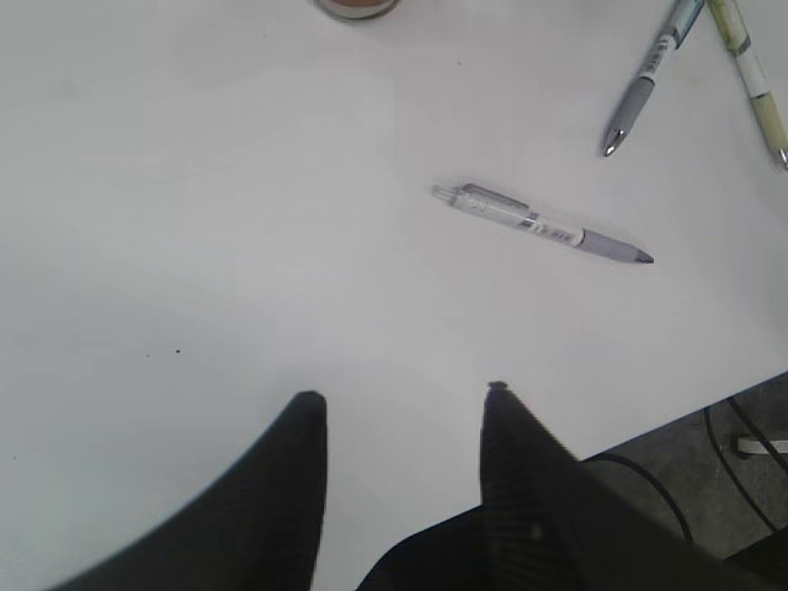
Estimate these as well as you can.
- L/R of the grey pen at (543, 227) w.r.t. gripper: right
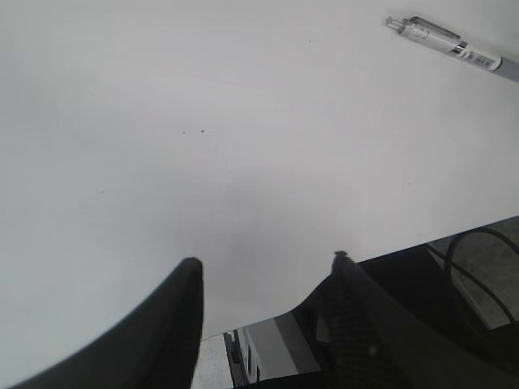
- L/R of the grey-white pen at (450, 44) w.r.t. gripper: right
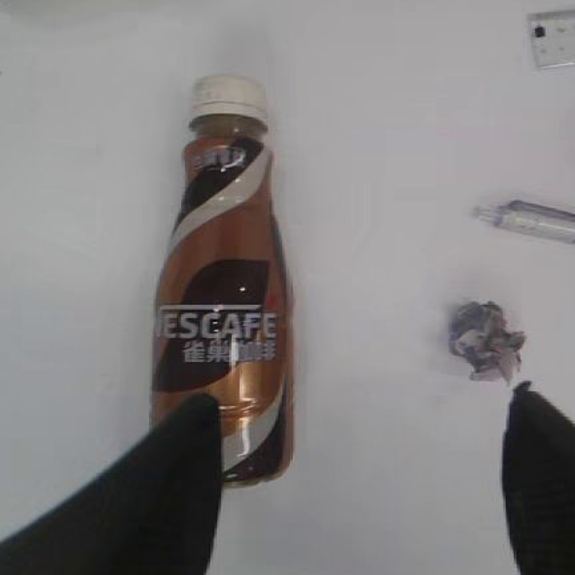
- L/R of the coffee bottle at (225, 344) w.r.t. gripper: left
